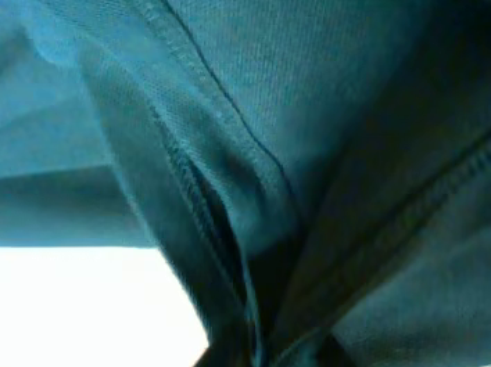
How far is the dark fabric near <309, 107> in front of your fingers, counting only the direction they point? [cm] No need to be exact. 3
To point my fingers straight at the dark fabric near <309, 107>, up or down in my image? up
